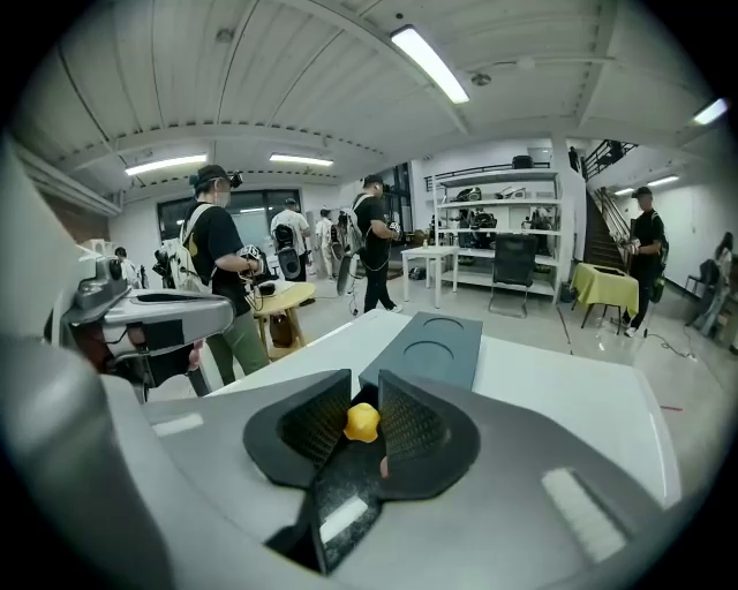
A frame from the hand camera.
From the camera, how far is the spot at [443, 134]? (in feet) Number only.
8.4
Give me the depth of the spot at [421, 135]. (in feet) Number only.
8.7
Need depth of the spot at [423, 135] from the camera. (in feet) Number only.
8.7
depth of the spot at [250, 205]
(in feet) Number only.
13.2
